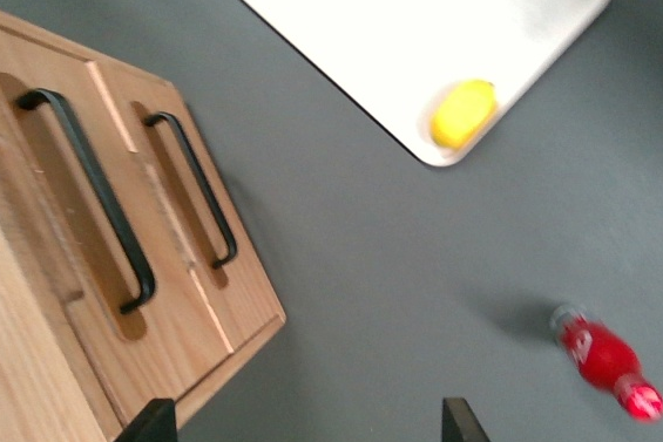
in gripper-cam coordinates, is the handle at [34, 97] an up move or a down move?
up
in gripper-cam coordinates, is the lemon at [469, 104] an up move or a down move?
up
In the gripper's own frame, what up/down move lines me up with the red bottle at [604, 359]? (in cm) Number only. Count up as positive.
-7.8
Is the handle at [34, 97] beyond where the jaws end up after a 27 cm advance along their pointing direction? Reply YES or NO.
NO
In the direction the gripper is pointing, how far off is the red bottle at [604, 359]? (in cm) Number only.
24.8
